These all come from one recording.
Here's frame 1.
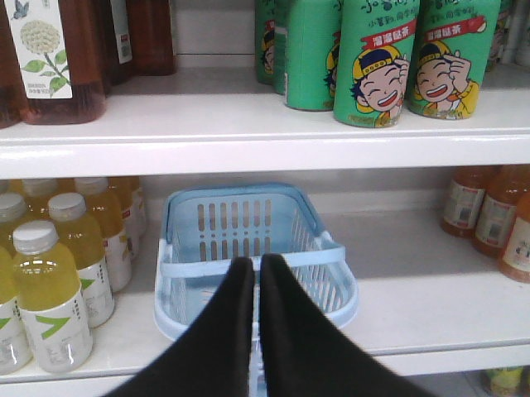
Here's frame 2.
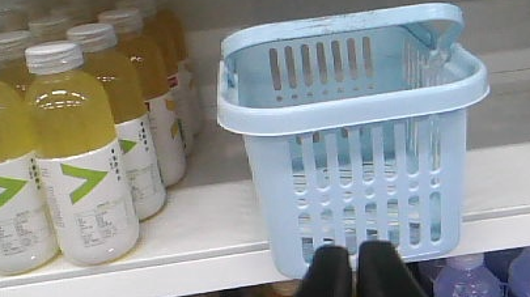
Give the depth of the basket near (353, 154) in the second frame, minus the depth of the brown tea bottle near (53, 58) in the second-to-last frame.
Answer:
9.4cm
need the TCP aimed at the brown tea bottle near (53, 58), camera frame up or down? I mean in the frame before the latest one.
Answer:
up
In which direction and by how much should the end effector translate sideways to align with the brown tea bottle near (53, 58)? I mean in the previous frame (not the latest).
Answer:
left: 17.3cm
